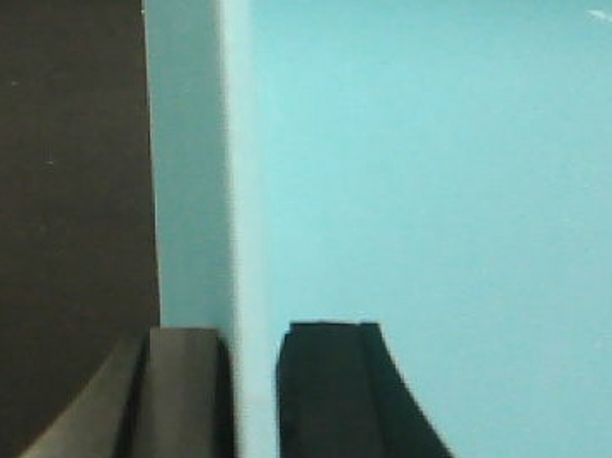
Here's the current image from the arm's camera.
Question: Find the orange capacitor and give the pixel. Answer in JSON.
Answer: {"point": null}

Question: Depth of the point at <178, 252> from the viewer, in mm? Answer in JSON.
Answer: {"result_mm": 188}

